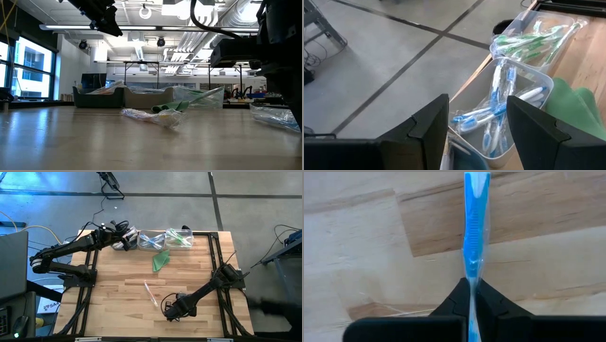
(1) to reach the folded green cloth at x=576, y=112 the gripper should move how much each direction in its frame
Measure in cm.
Solution: right by 21.2 cm, then down by 13.4 cm, then forward by 21.0 cm
